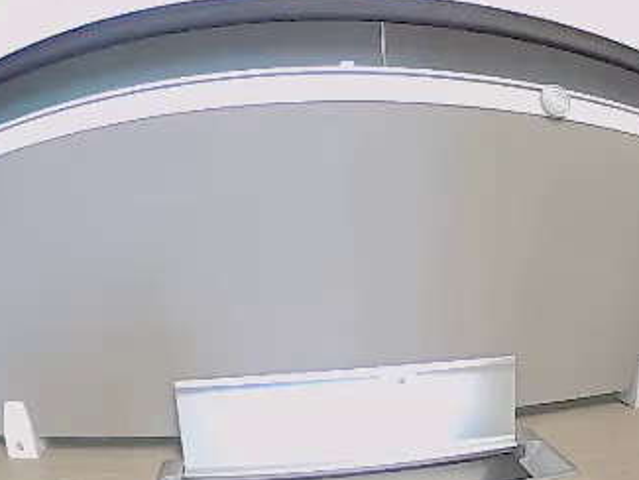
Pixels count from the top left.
Between the point at (350, 203) and the point at (252, 195), what's the distance, in cm?
approx. 8.5 cm

Tell me if the point at (433, 6) is beyond 26 cm from the camera.
yep

So how far away from us is the point at (476, 170) in this picture, in cm?
approx. 49.6 cm

How far is the point at (252, 195) from me, looking through this camera, in cm?
approx. 47.8 cm

depth of the point at (16, 451)
Measure in cm.
approx. 44.7 cm

What's the camera depth reading for the point at (199, 298), in cm?
approx. 47.8 cm

What's the depth of the point at (22, 229) in this frame, in cm?
approx. 45.7 cm

Could you check if the point at (350, 203) is closer to the camera than 30 cm?
nope

